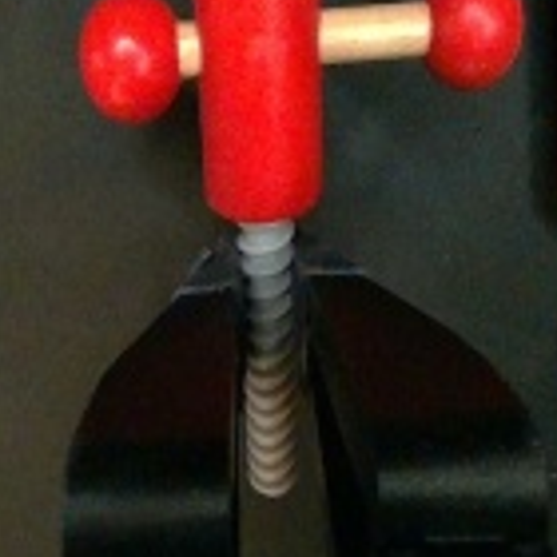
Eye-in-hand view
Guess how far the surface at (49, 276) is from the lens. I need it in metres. about 0.134 meters
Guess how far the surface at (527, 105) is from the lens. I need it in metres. about 0.136 meters
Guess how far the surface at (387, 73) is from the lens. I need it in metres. about 0.131 meters
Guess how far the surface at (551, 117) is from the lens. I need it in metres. about 0.137 meters
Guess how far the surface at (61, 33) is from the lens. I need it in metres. about 0.121 meters
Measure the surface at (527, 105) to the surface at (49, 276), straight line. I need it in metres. about 0.107 meters
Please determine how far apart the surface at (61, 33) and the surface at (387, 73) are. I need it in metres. about 0.068 meters
